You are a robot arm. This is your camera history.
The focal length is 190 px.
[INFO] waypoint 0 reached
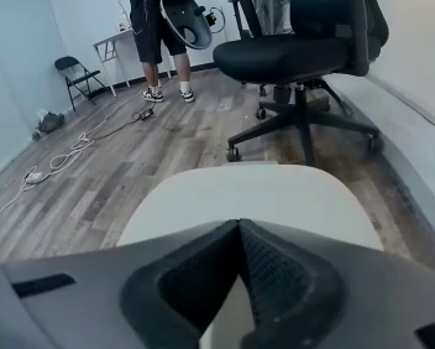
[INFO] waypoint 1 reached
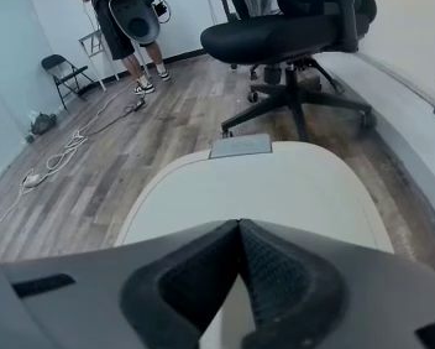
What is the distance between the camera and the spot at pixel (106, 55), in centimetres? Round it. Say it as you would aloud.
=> Two hundred fifteen centimetres
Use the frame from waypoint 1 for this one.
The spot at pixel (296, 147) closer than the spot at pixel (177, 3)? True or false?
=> True
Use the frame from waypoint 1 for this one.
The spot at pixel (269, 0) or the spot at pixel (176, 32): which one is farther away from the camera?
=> The spot at pixel (176, 32)
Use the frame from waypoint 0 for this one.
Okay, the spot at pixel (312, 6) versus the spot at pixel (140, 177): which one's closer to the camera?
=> The spot at pixel (312, 6)
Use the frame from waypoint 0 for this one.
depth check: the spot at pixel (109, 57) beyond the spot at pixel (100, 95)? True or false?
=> False
